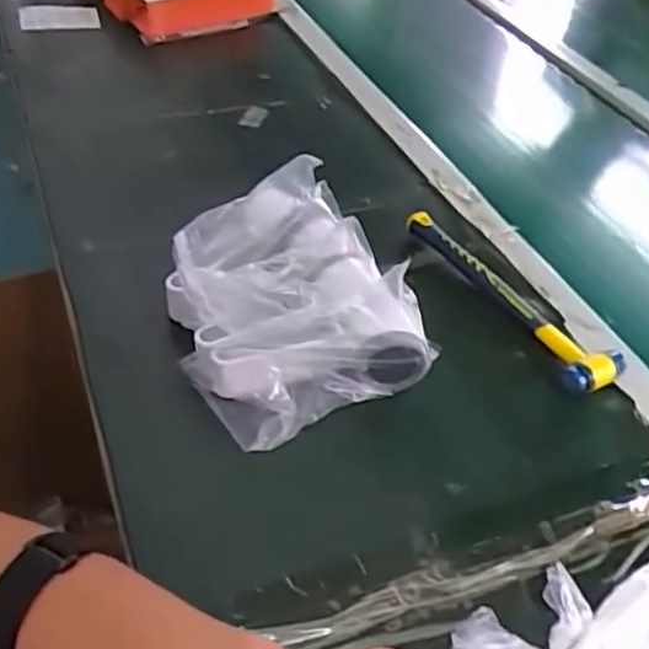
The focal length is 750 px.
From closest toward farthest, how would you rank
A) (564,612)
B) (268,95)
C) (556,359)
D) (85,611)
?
(85,611) < (564,612) < (556,359) < (268,95)

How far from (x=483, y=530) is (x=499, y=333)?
0.190m

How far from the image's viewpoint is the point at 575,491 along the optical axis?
0.549 m

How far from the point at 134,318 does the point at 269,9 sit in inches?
24.58

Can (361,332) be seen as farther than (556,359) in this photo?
No

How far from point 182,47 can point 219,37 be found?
2.25 inches

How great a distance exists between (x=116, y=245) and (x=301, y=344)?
0.819 feet

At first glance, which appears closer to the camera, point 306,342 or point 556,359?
point 306,342

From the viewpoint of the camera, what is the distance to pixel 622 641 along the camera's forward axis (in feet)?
1.345

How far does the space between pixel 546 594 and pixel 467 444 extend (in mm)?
161

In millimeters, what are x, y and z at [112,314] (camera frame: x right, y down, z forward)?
(-199, -10, 699)

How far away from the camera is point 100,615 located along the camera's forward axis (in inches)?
13.79

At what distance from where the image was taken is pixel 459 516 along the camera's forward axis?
1.745ft

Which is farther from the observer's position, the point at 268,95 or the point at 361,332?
the point at 268,95

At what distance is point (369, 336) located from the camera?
56.9cm

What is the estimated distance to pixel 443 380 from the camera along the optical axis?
62.1 centimetres

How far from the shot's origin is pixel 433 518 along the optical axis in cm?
53.1

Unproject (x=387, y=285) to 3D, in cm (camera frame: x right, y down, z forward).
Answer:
(4.8, -3.0, 57.6)

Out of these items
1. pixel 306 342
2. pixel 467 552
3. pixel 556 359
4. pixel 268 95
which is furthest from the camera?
pixel 268 95

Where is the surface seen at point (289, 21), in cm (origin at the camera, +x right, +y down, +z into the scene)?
(-5.3, -45.7, 112.0)

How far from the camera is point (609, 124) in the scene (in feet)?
7.147

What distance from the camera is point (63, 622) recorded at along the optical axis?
34.6 centimetres

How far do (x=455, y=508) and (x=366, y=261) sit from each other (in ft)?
0.717
